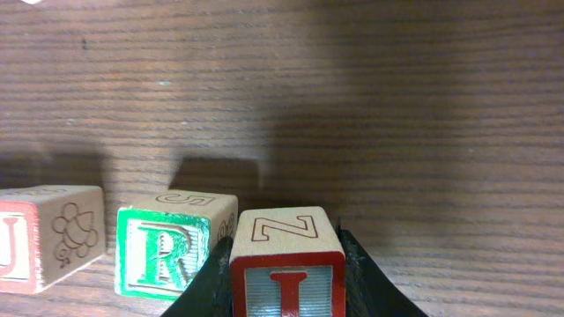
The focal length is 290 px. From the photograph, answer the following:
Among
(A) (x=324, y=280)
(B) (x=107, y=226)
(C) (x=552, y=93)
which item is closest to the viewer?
(A) (x=324, y=280)

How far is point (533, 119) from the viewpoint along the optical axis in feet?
0.321

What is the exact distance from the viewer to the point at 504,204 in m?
0.101

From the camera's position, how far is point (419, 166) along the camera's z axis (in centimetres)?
10.3

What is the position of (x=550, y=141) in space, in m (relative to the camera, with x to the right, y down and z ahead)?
(0.093, -0.005, 0.098)

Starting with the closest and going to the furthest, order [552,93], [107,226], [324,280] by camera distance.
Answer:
[324,280] < [552,93] < [107,226]

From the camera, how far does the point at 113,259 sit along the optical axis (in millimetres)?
120

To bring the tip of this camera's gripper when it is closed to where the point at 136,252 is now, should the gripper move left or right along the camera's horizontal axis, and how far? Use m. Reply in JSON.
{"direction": "left", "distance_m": 0.043}

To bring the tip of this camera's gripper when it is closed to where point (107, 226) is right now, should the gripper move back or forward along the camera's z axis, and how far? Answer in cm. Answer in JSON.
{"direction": "forward", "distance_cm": 2.5}

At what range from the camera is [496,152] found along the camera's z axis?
100 millimetres

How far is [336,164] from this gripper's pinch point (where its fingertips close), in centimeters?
4.1

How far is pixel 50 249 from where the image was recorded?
0.094 metres

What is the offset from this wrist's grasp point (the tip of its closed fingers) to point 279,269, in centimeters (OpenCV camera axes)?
(0.0, -0.6, -2.2)

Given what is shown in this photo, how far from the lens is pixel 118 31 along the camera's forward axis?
113 mm

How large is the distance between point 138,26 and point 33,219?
3.08 inches

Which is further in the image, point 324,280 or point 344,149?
point 344,149

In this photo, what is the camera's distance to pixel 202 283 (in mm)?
66

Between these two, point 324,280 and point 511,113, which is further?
point 511,113

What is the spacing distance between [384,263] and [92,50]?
0.143 m

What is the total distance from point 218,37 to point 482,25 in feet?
0.309

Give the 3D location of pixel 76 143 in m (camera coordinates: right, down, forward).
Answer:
(-0.085, -0.006, 0.119)

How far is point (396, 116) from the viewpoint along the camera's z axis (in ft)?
0.339

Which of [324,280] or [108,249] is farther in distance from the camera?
[108,249]

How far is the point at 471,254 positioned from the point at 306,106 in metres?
0.081

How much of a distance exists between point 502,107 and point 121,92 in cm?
14.3

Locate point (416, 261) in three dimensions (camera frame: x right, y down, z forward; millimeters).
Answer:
(51, 39, 106)

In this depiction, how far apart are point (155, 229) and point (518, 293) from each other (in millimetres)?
127
